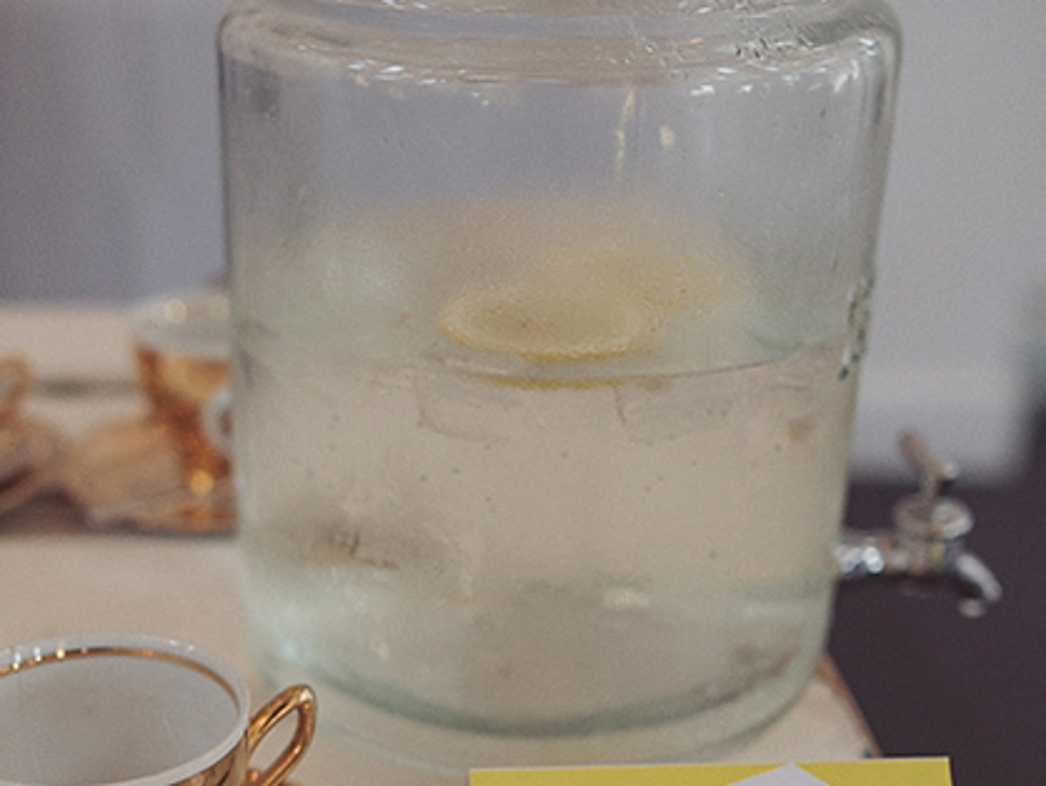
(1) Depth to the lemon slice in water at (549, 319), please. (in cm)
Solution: That's 55.0 centimeters.
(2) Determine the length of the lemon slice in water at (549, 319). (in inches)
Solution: It's 2.2 inches long.
